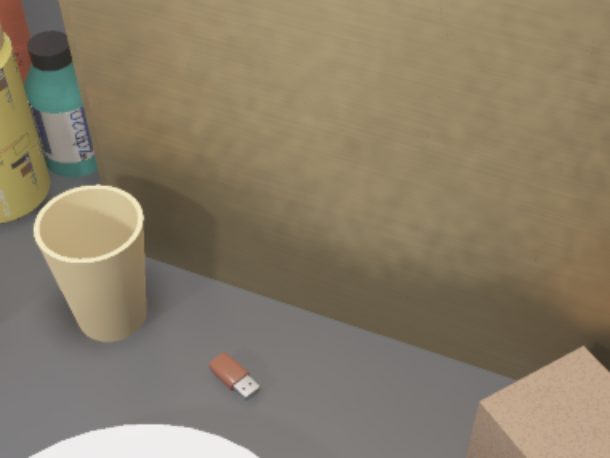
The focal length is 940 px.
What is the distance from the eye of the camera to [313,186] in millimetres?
550

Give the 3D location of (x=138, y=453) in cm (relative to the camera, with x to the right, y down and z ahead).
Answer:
(-9.7, 13.1, 54.4)

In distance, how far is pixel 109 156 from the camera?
0.609 meters

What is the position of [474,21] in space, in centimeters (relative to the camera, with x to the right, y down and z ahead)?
(7.7, -9.4, 43.2)

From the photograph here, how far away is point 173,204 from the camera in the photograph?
0.616 meters

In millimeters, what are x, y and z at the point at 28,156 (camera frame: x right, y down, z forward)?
(-195, -51, 669)

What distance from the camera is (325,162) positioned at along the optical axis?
1.748 feet

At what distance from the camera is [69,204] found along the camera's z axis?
0.592m

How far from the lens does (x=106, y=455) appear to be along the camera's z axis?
0.542 m

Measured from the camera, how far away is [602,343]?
0.540m

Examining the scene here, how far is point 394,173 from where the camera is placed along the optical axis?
517 millimetres

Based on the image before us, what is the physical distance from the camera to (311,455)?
559 millimetres
